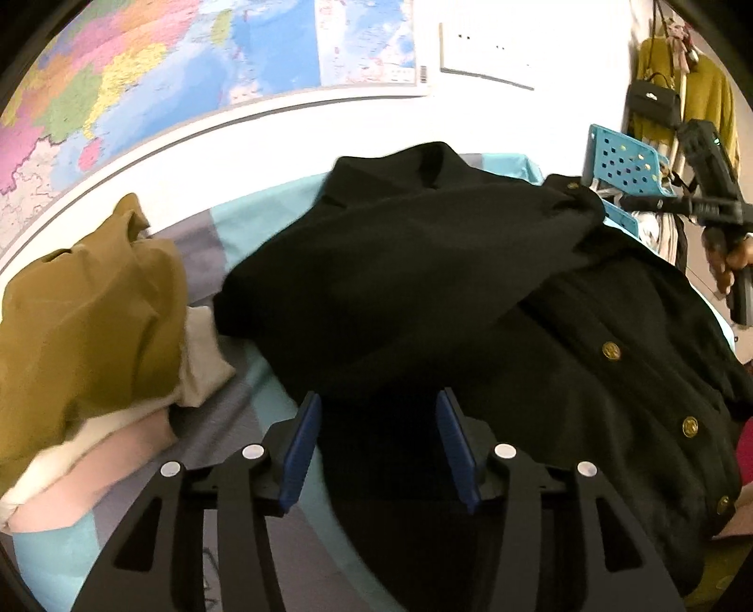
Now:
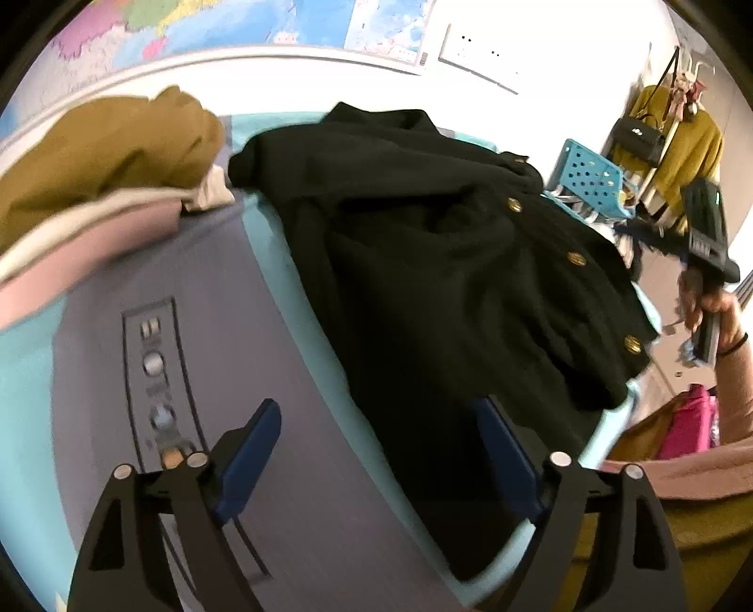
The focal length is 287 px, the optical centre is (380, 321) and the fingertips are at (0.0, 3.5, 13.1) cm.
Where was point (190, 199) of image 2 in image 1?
[176, 401]
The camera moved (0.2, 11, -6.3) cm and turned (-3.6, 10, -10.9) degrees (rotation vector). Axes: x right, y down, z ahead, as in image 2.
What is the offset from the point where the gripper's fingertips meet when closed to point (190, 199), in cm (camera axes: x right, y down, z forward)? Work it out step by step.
In image 1: (176, 401)
Lens distortion: too large to triangulate
Depth: about 17.5 cm
Right of the camera: about -15.0 cm
Down from the camera: about -9.6 cm
From the fingertips = (right, down, depth) - fingertips = (-15.0, -9.6, 17.5) - (0.0, 3.5, 13.1) = (-15.0, -13.1, 4.4) cm
Would the fingertips close on that exact spot? no
